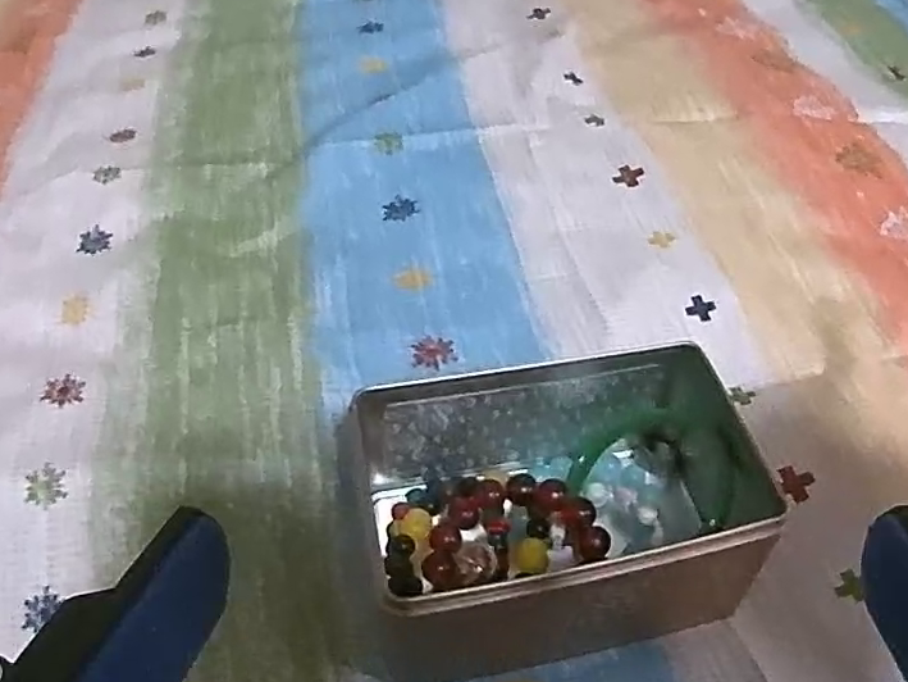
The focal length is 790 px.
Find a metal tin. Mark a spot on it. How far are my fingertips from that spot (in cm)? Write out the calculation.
Where the fingertips would meet: at (542, 504), depth ≈ 13.1 cm
Metal tin: at (512, 415), depth ≈ 31.5 cm
Ahead = object depth − fingertip depth = 31.5 − 13.1 = 18.4 cm
Right of the fingertips ≈ -1.2 cm
Down from the fingertips ≈ 1.2 cm
Straight-line distance = √(ahead² + right² + down²) = √(18.4² + (-1.2)² + 1.2²) = 18.5 cm
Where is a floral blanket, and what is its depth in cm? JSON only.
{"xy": [825, 114], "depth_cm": 58.5}
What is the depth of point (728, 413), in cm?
29.4
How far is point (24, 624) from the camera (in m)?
0.250
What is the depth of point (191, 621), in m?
0.096
